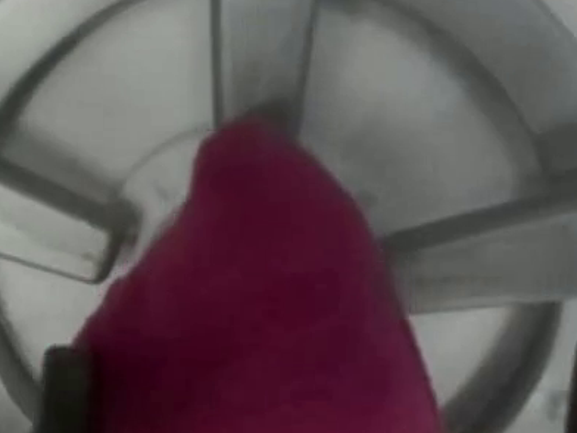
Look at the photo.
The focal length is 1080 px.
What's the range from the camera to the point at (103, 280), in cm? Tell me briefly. Around 18.3 centimetres.
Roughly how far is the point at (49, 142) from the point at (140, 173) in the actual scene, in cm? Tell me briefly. Close to 1.7 centimetres.
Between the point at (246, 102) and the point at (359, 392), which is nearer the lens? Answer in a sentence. Pretty sure it's the point at (359, 392).
